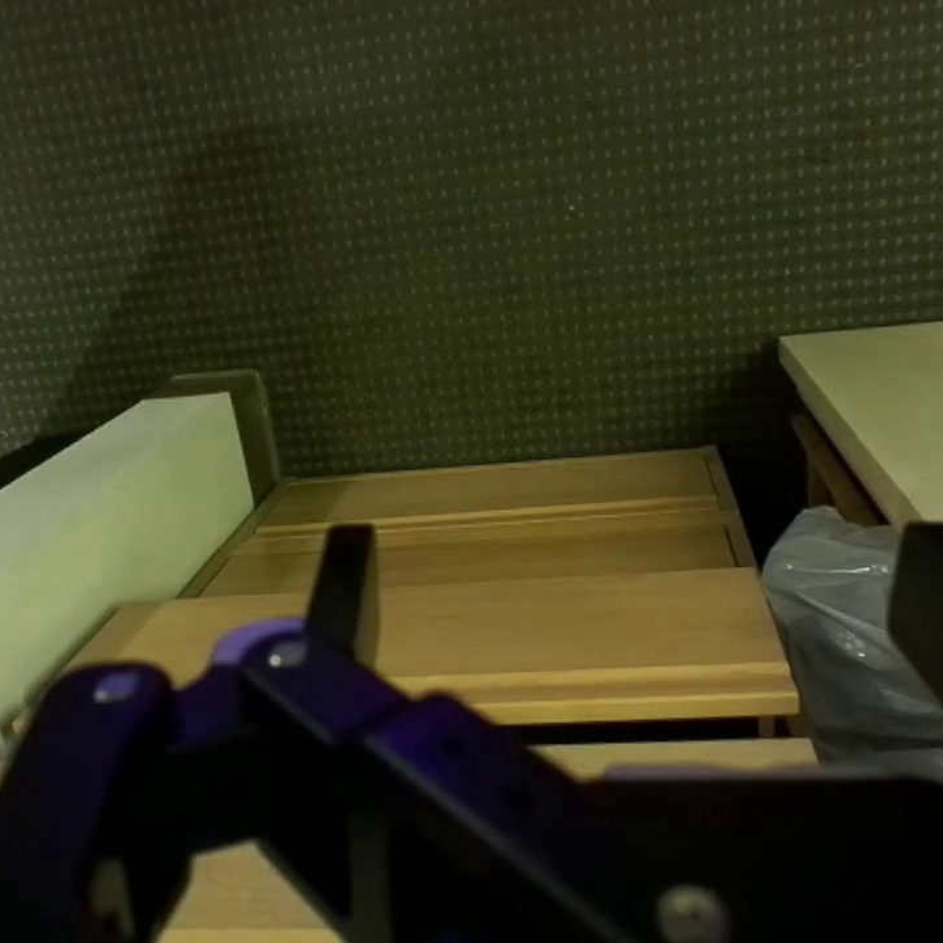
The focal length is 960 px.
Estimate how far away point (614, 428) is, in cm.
136.3
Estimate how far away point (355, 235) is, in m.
1.310
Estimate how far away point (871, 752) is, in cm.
83.0
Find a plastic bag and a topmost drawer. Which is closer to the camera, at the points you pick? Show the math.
Plastic bag: pixel (880, 722), depth ≈ 82.4 cm
Topmost drawer: pixel (659, 480), depth ≈ 126.9 cm
Comparison: 82.4 < 126.9
Closer to the camera: plastic bag
